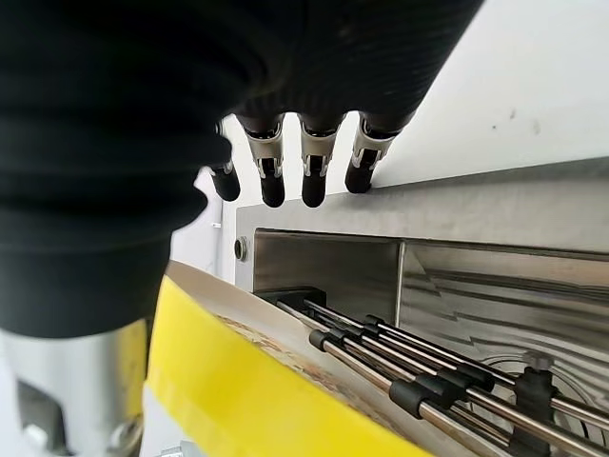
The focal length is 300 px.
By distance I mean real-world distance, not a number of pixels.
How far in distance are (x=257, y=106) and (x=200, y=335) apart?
2.58 inches

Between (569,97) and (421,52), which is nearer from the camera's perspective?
(421,52)

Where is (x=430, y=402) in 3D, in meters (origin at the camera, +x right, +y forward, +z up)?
(0.056, 0.121, -0.063)

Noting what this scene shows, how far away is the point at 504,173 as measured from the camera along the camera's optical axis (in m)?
0.102

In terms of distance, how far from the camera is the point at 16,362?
0.051 metres

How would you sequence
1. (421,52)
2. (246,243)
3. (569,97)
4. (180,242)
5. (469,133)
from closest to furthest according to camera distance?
(421,52) < (569,97) < (469,133) < (246,243) < (180,242)

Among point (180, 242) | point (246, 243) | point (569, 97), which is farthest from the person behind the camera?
point (180, 242)

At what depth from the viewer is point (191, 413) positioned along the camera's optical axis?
81mm

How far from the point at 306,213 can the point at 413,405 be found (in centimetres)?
12.1

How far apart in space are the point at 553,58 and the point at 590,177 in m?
0.039

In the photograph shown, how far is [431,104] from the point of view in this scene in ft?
0.425

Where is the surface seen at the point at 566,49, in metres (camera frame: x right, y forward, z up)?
(0.080, 0.086, 0.057)

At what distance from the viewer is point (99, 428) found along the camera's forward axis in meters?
0.060

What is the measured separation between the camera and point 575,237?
85 mm

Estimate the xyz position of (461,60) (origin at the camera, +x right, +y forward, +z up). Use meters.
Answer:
(0.066, 0.117, 0.071)

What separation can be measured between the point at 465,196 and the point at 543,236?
29 millimetres

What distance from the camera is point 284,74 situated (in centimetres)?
6.7

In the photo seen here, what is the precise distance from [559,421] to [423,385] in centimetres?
5.2

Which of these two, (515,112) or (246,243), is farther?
(246,243)

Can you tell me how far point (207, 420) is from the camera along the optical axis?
7.7 centimetres

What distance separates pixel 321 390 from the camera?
2.52 inches

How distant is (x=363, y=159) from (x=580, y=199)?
0.244 ft

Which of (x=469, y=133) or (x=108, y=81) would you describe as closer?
(x=108, y=81)
